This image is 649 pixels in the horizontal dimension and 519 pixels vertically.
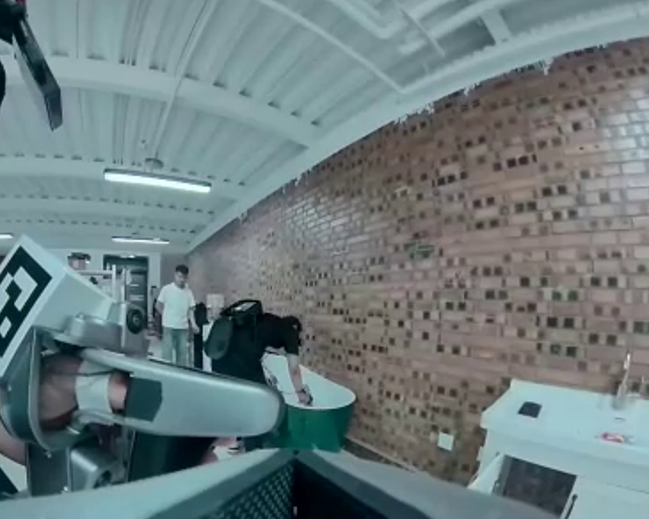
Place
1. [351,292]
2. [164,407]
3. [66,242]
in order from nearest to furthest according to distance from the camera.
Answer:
[164,407]
[351,292]
[66,242]

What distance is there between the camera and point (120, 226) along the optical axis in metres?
4.418

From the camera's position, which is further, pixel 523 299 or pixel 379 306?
pixel 379 306

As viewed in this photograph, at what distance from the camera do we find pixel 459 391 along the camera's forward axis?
1.288 m

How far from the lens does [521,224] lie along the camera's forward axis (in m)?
1.202

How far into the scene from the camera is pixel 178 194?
3.979 metres

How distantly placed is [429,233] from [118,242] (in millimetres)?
5417

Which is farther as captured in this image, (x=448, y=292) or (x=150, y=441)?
(x=448, y=292)

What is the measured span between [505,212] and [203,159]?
3.061 metres

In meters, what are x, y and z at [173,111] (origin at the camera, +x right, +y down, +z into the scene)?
(-1.297, -1.388, 2.156)

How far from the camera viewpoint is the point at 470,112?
4.779ft

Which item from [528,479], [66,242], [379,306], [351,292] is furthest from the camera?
[66,242]

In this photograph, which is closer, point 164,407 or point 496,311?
point 164,407

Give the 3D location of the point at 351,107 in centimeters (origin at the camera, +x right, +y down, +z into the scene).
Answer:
(24.9, -135.4, 235.5)

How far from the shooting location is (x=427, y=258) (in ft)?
5.168

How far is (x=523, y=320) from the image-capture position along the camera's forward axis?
1.128m

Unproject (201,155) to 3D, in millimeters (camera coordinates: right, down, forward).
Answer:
(-1384, -1255, 2968)

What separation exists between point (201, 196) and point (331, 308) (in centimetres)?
317.0

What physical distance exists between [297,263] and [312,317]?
0.543 m

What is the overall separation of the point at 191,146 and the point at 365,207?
82.02 inches

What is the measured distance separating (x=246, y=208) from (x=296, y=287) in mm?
1617

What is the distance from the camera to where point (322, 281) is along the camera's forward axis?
226.3 cm

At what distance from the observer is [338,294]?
2103mm
